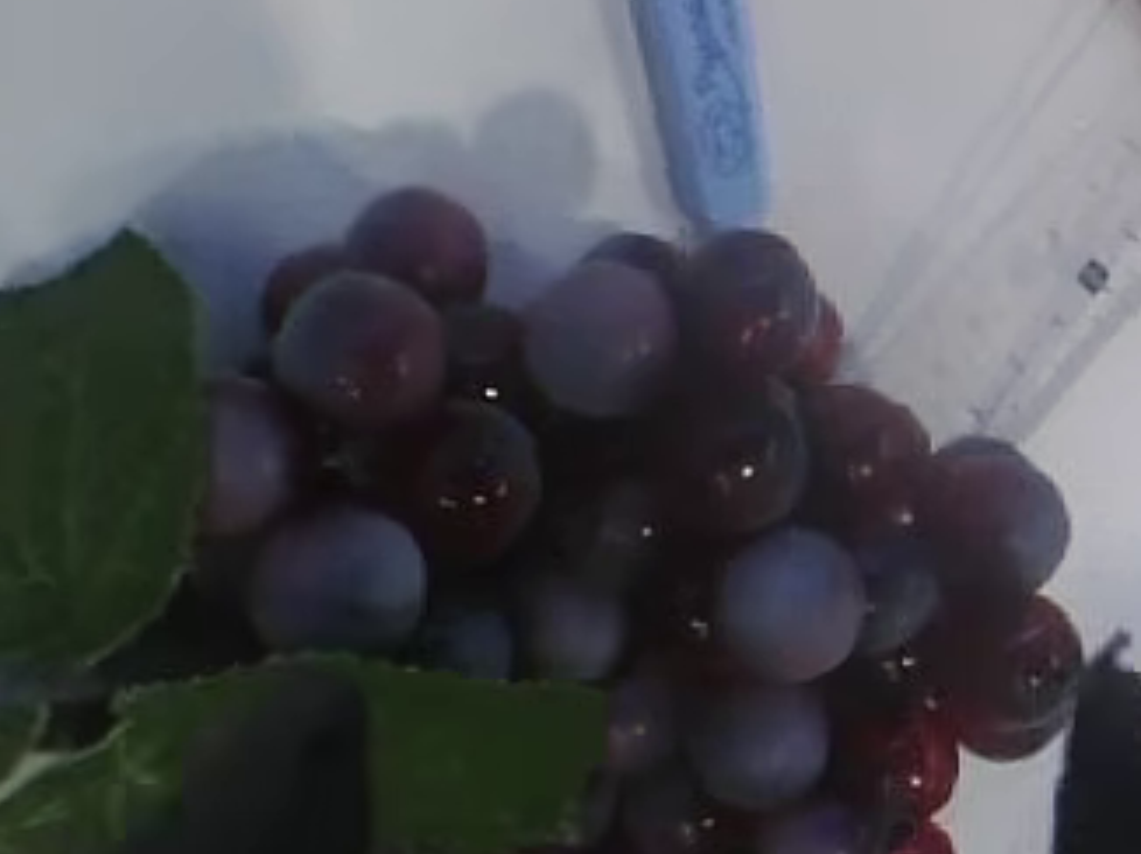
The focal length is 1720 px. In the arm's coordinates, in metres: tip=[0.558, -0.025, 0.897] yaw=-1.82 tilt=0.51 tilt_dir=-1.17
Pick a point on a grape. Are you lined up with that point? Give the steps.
Grape: at (617, 642)
Where the gripper would land: (430, 578)
Error right in the image ≈ 0.029 m
Error up in the image ≈ -0.014 m
Image right, in the arm's axes = (cos(yaw), sin(yaw)) = (cos(-1.82), sin(-1.82)) = (-0.247, -0.969)
Image up, in the arm's axes = (-sin(yaw), cos(yaw)) = (0.969, -0.247)
Move = error right × image right + error up × image up = 0.029 × (-0.247, -0.969) + (-0.014) × (0.969, -0.247) = (-0.021, -0.025) m
Target = tip + move = (0.558, -0.025) + (-0.021, -0.025) = (0.537, -0.050) m
Length of the move = √((-0.021)² + (-0.025)²) = 0.033 m
Lined up (within 0.02 m)? 0.033 ≥ 0.02, so no
